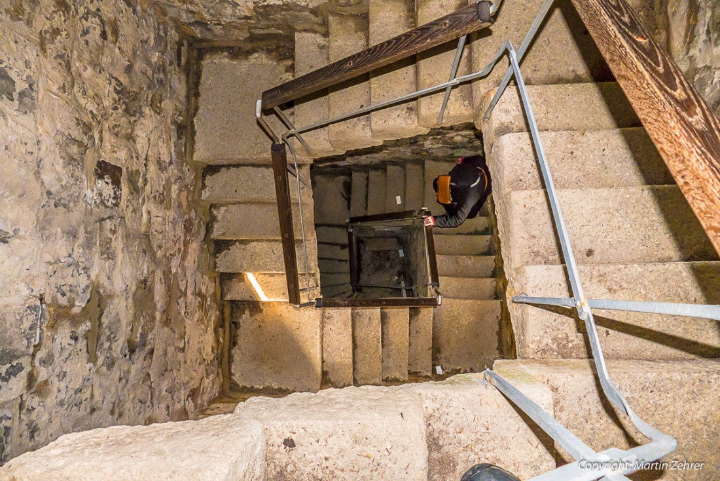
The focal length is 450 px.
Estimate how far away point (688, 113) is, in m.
1.31
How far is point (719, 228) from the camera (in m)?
1.21
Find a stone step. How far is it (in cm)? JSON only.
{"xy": [578, 160], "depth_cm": 225.5}
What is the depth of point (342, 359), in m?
3.94
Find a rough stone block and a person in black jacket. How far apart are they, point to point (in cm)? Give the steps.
Rough stone block: pixel (603, 227), depth ≈ 212.7 cm
Person in black jacket: pixel (461, 192), depth ≈ 407.0 cm
Offset in the image plane ≈ 43.8 cm
Depth offset = 407.0 - 212.7 = 194.3 cm
Straight-line distance = √(offset in the image plane² + depth offset²) = √(43.8² + 194.3²) = 199.2 cm
